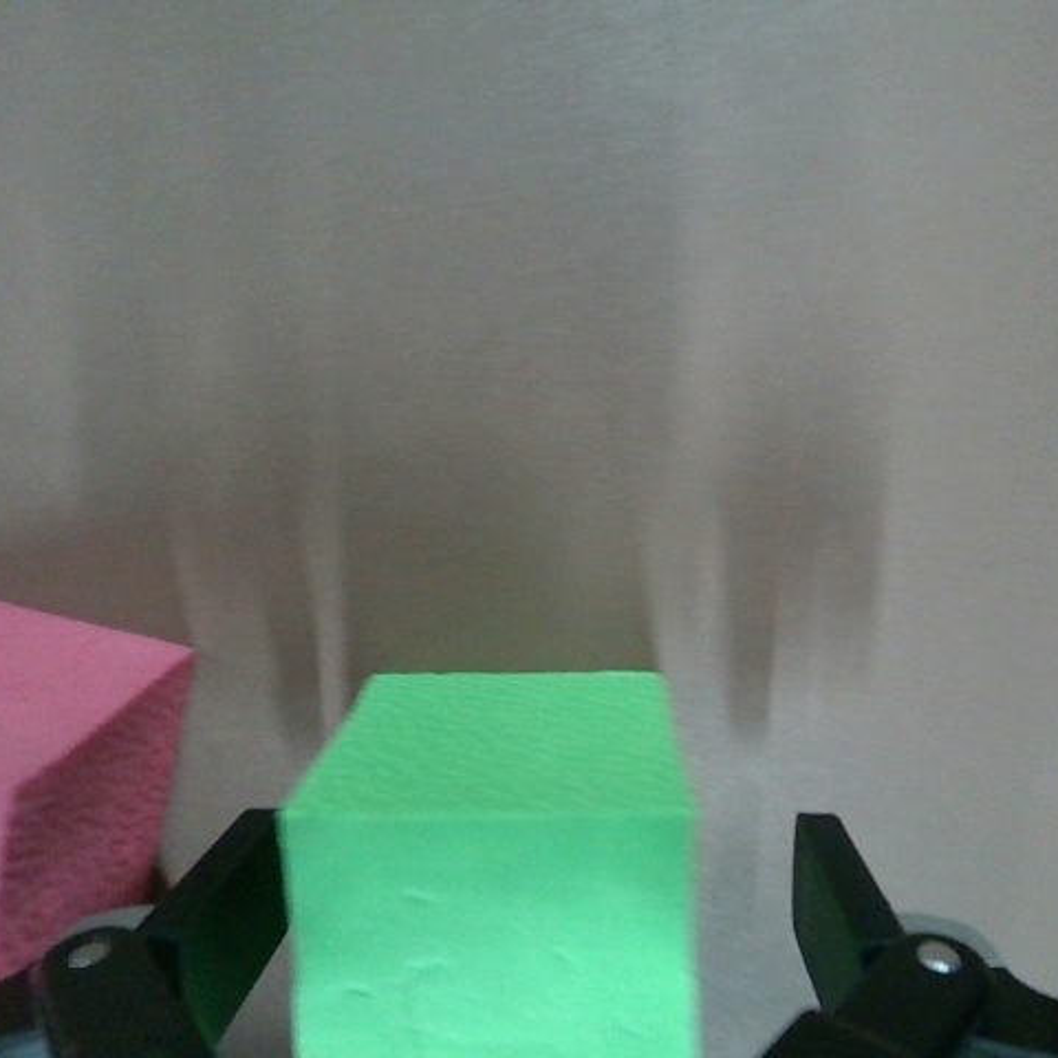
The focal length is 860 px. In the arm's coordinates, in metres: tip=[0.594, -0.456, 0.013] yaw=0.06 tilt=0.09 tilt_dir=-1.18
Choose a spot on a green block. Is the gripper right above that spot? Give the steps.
Green block: at (490, 882)
Spot straight below the gripper: (541, 861)
Error right in the picture: about -0.006 m
Error up in the picture: about 0.024 m (as if seen from straight overhead; perspective puts the point's pixel below the landing spot)
Picture right, in the arm's axes = (cos(yaw), sin(yaw)) = (cos(0.06), sin(0.06)) = (0.998, 0.060)
Picture up, in the arm's axes = (-sin(yaw), cos(yaw)) = (-0.060, 0.998)
Move = error right * picture right + error up * picture up = -0.006 * (0.998, 0.060) + 0.024 * (-0.060, 0.998) = (-0.007, 0.024) m
Target = tip + move = (0.594, -0.456) + (-0.007, 0.024) = (0.587, -0.432) m
Distance to move = sqrt((-0.007)^2 + 0.024^2) = 0.025 m
Lined up (within 0.02 m)? 0.025 >= 0.02, so no
